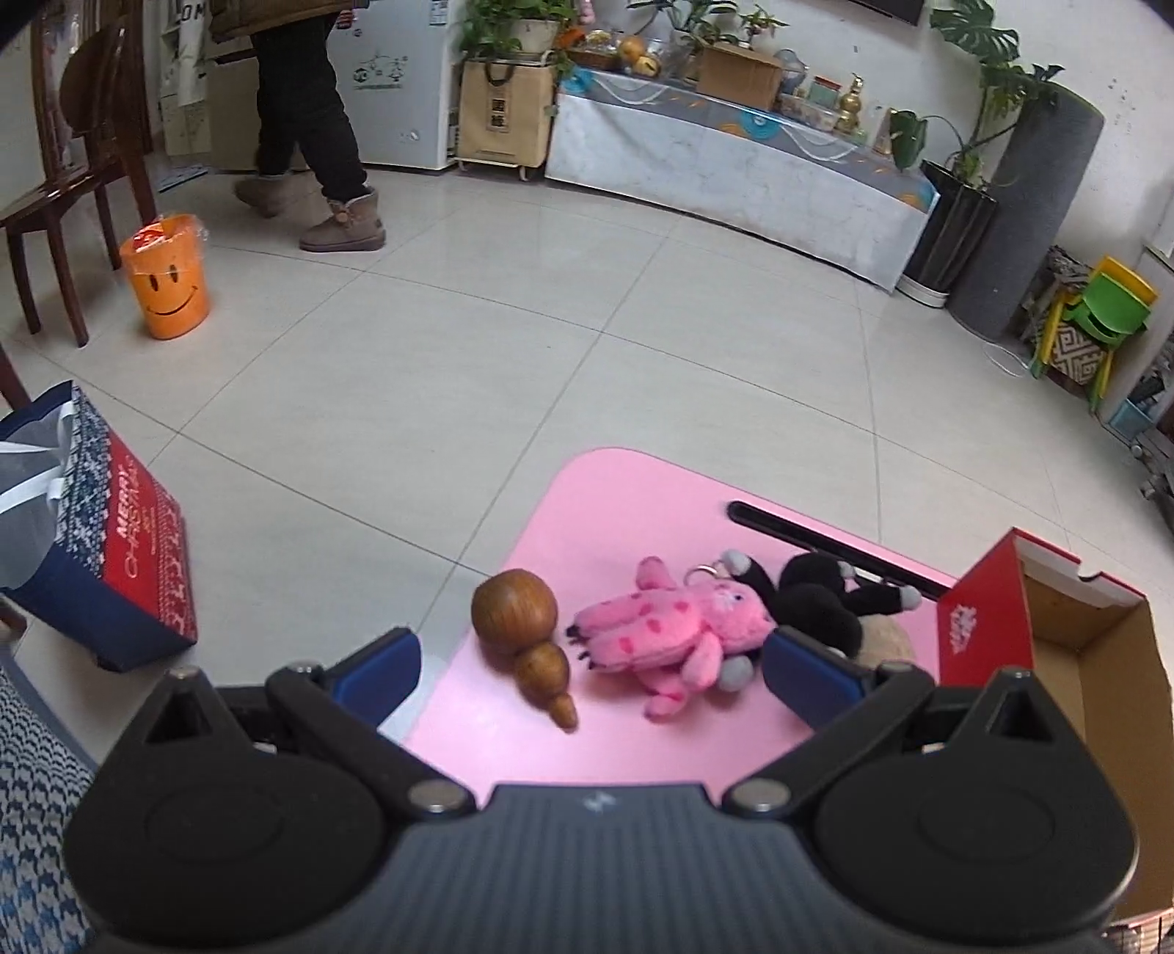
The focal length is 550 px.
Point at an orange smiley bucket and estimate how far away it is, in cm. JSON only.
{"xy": [169, 279], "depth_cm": 79.7}
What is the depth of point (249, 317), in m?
0.989
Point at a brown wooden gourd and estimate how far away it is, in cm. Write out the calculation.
Location: (515, 607)
Edges: (506, 570), (533, 704)
Span in the image = √((533 - 506)² + (704 - 570)²) = 137 px
Actual span ≈ 9.2 cm
Distance from the camera = focal length × actual span / span in the image = 550 × 9.2 / 137 = 36.9 cm
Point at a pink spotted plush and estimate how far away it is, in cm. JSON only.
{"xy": [670, 634], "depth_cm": 34.0}
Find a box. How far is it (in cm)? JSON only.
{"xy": [735, 74], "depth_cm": 123.5}
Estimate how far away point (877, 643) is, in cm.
33.5
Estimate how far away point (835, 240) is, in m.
1.507
